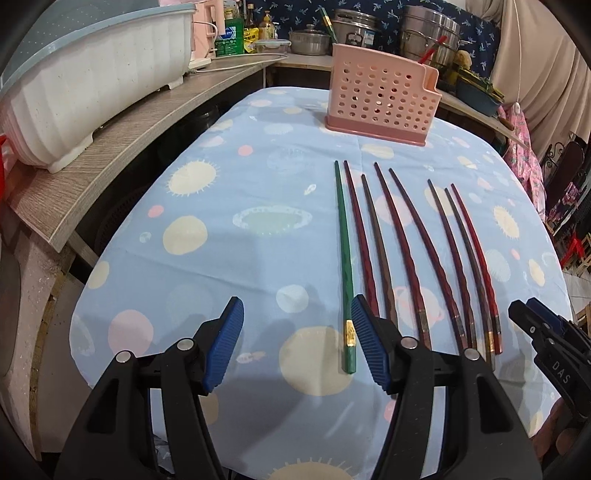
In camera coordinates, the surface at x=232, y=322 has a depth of 10 cm.
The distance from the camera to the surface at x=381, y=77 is 25 cm.
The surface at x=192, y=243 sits 20 cm from the camera.
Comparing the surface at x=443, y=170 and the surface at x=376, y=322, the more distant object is the surface at x=443, y=170.
